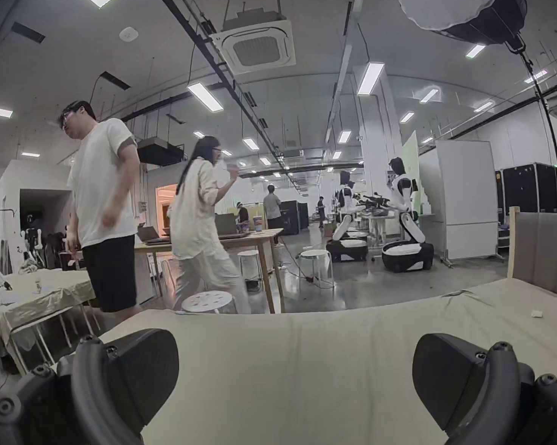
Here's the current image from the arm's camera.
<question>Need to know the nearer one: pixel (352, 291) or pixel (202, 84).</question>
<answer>pixel (352, 291)</answer>
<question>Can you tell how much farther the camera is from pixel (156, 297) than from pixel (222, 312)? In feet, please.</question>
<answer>approximately 4.5 ft</answer>
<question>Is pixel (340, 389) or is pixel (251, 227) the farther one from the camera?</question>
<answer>pixel (251, 227)</answer>
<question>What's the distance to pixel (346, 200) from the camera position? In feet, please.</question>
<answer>approximately 11.1 ft</answer>
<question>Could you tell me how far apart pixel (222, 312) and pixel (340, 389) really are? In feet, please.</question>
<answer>approximately 2.7 ft</answer>
